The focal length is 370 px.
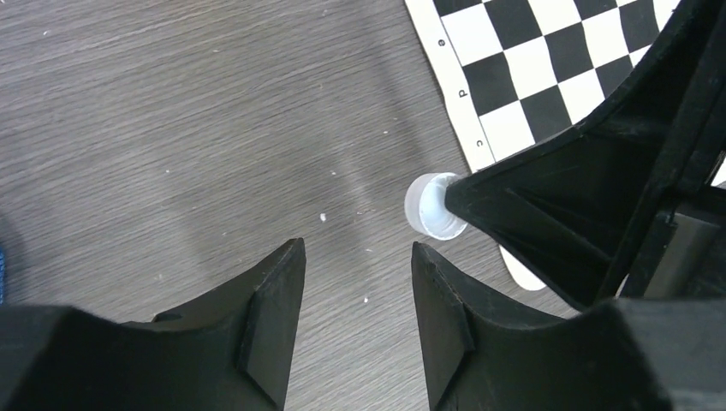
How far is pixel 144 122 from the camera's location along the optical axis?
0.703 ft

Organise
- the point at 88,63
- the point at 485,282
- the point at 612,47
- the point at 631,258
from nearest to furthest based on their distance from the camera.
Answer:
1. the point at 631,258
2. the point at 88,63
3. the point at 485,282
4. the point at 612,47

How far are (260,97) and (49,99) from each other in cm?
11.4

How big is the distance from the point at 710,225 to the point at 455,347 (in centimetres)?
6.6

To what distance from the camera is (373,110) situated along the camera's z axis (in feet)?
0.81

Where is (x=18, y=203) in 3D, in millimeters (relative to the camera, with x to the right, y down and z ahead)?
(-188, -2, 200)

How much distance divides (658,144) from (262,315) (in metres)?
0.11

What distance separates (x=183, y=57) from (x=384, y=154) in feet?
0.45

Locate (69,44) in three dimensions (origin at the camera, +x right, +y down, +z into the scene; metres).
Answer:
(-0.164, -0.090, 0.205)

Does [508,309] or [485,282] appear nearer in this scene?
[508,309]

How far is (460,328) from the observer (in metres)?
0.07

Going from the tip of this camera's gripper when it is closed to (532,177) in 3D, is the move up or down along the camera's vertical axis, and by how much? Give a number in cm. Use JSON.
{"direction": "up", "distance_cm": 2.9}

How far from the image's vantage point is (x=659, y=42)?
0.283 feet

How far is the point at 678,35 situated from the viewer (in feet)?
0.28

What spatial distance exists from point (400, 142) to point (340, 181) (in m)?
0.05

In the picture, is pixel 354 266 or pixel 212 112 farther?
pixel 354 266

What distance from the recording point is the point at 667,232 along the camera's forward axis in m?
0.09

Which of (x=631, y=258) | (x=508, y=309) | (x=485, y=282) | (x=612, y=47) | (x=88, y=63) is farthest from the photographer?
(x=612, y=47)

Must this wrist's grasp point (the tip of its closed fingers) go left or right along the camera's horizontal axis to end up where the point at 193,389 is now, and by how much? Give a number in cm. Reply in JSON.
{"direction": "left", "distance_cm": 2.3}

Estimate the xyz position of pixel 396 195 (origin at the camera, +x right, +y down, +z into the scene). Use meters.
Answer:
(0.023, -0.007, 0.251)

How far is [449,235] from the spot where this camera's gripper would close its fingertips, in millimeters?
50

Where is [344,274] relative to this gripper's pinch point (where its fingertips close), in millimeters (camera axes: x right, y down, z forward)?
(-9, 26, 94)

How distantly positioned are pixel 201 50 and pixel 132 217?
0.351 feet

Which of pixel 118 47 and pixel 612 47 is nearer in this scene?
pixel 118 47

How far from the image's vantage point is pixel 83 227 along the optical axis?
20.8 cm

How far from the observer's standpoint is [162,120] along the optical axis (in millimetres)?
217

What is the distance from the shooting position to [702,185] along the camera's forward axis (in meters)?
0.09
